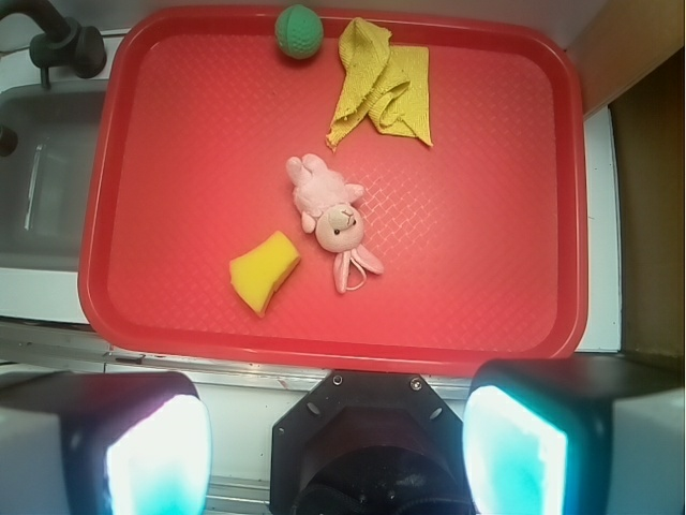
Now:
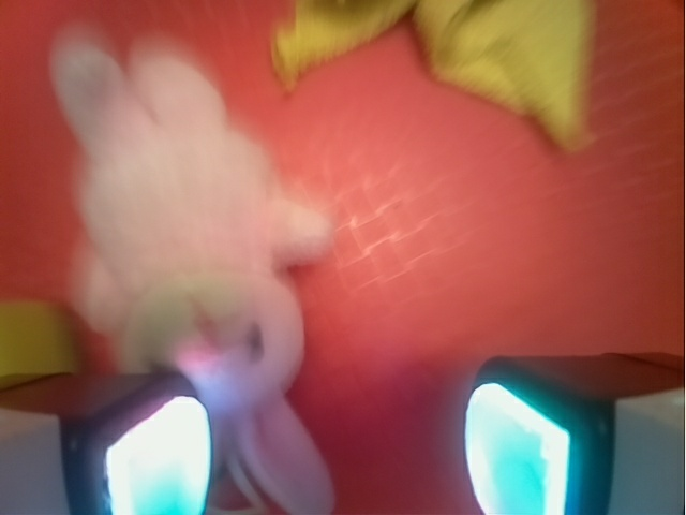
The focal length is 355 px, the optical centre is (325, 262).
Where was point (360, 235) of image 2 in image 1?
[370, 192]
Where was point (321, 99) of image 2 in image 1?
[345, 151]
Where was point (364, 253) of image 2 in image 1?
[373, 197]
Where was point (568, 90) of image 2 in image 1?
[428, 124]
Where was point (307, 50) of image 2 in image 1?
[337, 136]
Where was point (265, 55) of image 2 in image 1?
[322, 141]
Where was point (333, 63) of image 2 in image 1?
[346, 138]
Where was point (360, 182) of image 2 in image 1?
[365, 175]
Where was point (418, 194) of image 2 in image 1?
[385, 174]
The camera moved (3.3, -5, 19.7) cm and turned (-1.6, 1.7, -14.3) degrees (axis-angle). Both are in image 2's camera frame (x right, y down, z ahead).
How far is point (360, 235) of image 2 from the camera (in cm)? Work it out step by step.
Match in image 1: (370, 192)
Lens distortion: small
Without the rotation = (370, 192) rotated by (1.6, -1.7, 14.3) degrees = (377, 194)
Disparity in y = 194 − 235 = -41 px
Pixels from centre = 194 − 262 = -68 px
Depth = (focal length × move down − pixels from centre × move ahead) ÷ disparity = (355 × (-5) − (-68) × 19.7) ÷ (-41) = (-1775 − (-1339.6)) ÷ (-41) = -435.4 ÷ (-41) = 10.6 cm
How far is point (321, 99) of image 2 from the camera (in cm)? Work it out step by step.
Match in image 1: (345, 151)
Lens distortion: small
Without the rotation = (345, 151) rotated by (1.6, -1.7, 14.3) degrees = (363, 148)
Disparity in y = 148 − 99 = 49 px
Pixels from centre = 148 − 262 = -114 px
Depth = (focal length × move down − pixels from centre × move ahead) ÷ disparity = (355 × (-5) − (-114) × 19.7) ÷ 49 = (-1775 − (-2245.8)) ÷ 49 = 470.8 ÷ 49 = 9.6 cm
